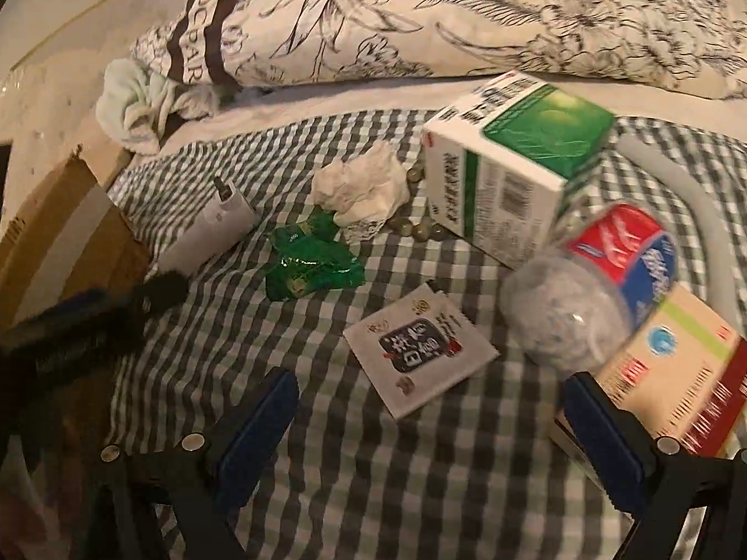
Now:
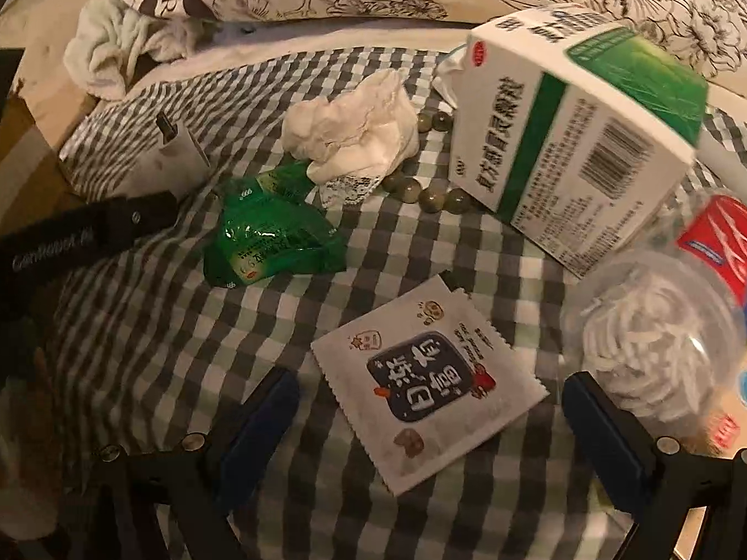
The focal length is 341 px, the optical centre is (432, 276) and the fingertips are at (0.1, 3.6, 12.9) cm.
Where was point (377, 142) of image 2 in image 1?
[380, 196]
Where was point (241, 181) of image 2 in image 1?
[287, 228]
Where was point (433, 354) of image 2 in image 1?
[421, 332]
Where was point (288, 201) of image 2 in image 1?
[322, 240]
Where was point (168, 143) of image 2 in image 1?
[226, 201]
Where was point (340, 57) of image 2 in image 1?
[349, 121]
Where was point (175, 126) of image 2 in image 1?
[229, 186]
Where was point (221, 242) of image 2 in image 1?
[278, 270]
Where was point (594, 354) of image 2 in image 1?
[527, 327]
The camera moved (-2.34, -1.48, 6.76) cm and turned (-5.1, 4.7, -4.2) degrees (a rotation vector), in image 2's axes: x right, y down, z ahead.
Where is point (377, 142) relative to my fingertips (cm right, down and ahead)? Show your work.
In image 1: (380, 196)
Lens distortion: small
Corrected for the turn = (380, 196) rotated by (5.1, -4.7, 4.2) degrees = (357, 157)
Shift in x = 357 - 377 = -20 px
Pixels from centre = 357 - 432 = -75 px
Depth = (focal length · move right - pixels from centre · move ahead) / shift = (341 · (-2.34) - (-75) · 6.76) / (-20) = (-797.94 - (-507)) / (-20) = -290.94 / (-20) = 14.5 cm
Right of the camera ≈ -2.5 cm
Down from the camera ≈ -6.1 cm
From the fingertips = (right, down, depth) - fingertips = (-2.5, -6.1, 14.5) - (0.1, 3.6, 12.9) = (-2.6, -9.7, 1.6) cm
Between the fingers? no
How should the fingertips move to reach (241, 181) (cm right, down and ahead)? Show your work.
In image 1: (287, 228)
Lens distortion: too large to triangulate
Depth by eye ≈ 13.1 cm
Right of the camera ≈ -8.5 cm
Down from the camera ≈ -4.2 cm
From the fingertips = (right, down, depth) - fingertips = (-8.5, -4.2, 13.1) - (0.1, 3.6, 12.9) = (-8.6, -7.8, 0.2) cm
Between the fingers? no
